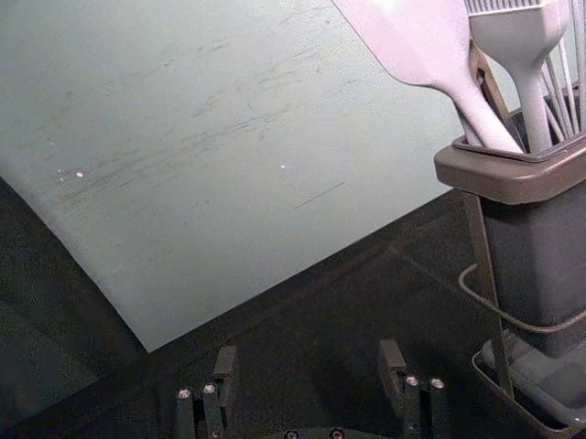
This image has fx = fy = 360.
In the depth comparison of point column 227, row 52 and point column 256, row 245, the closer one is point column 227, row 52.
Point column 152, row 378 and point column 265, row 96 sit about 0.478m from each other.
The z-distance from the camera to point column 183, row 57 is 0.581m.
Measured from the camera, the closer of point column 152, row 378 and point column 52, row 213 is point column 152, row 378.
